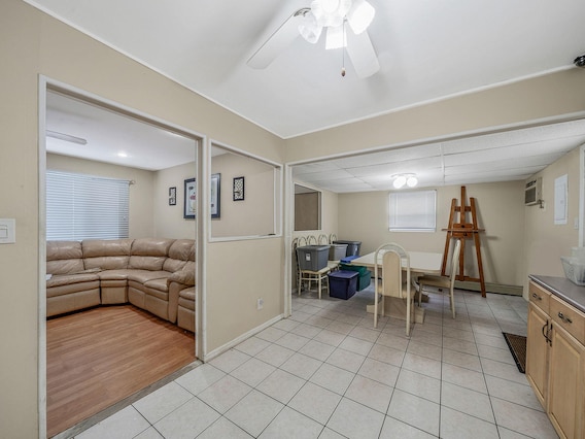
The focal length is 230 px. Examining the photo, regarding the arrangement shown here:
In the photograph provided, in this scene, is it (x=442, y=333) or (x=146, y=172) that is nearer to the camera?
(x=442, y=333)

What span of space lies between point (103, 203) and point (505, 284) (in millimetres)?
7568

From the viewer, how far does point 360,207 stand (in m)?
5.67

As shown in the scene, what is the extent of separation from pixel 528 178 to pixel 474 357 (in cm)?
361

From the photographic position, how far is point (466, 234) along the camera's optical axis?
440 centimetres

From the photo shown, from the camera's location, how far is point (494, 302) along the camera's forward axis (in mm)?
3681

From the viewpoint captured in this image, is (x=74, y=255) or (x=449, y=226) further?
(x=449, y=226)

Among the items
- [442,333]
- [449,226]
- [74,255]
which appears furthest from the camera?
[449,226]

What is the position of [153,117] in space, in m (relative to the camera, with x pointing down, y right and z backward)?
(-0.77, -1.05, -1.76)

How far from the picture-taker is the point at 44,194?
1.30m

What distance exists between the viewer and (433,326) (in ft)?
9.20

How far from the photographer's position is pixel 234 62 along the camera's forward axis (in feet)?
5.49

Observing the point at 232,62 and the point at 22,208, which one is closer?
the point at 22,208

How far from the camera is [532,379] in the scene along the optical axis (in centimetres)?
162

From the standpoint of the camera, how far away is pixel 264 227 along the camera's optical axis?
124 inches

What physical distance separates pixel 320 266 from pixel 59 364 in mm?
3273

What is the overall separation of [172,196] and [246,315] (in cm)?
316

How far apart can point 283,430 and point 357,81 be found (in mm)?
2509

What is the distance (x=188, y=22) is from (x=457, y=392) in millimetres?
3090

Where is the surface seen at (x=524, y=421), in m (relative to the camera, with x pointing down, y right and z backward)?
(1.30, 1.49, -1.43)

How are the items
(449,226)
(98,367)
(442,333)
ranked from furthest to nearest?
(449,226), (442,333), (98,367)

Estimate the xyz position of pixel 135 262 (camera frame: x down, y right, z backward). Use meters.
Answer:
(0.76, -2.77, -4.11)

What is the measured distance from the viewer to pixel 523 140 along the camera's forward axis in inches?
92.1
